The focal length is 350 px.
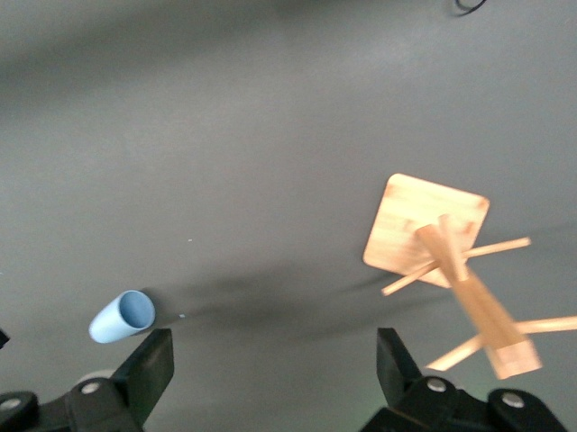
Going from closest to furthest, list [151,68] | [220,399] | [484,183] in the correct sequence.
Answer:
1. [484,183]
2. [151,68]
3. [220,399]

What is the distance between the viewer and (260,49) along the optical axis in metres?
0.558

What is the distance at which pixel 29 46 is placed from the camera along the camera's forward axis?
2.021 feet

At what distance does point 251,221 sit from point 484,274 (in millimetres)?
407

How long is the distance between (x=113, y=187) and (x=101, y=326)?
26.1 cm

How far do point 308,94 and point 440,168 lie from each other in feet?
0.793

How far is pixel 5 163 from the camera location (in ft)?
2.217

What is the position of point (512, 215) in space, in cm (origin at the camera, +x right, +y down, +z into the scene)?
(35.5, -0.3, 55.4)

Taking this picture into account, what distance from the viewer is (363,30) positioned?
52.9cm

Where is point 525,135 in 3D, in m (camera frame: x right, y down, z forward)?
(0.356, -0.125, 0.526)

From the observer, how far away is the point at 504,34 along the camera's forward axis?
0.502 m

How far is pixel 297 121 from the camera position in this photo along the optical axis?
1.882 ft

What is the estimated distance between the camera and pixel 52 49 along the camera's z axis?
0.611 metres

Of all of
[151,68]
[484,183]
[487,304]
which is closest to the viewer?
[487,304]

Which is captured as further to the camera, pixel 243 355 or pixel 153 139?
pixel 243 355

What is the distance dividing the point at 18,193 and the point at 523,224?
92.6 centimetres

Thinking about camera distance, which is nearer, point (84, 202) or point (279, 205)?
point (279, 205)

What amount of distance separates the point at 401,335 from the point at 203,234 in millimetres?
405

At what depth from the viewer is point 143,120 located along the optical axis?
614 mm

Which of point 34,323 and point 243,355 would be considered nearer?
point 243,355

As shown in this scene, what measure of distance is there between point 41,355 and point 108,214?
1.280 ft

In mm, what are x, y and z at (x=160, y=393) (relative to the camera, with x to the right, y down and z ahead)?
(-52, 71, 138)

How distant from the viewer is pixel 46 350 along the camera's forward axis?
0.766 metres
